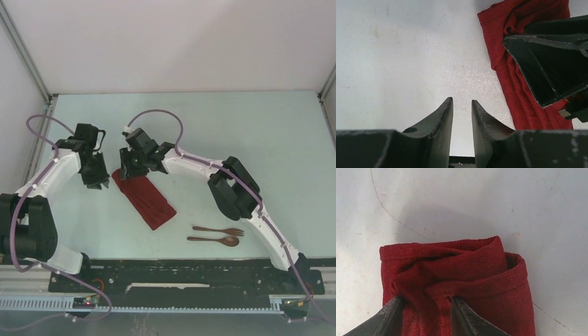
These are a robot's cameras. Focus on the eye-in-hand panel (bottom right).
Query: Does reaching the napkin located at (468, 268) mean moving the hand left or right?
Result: right
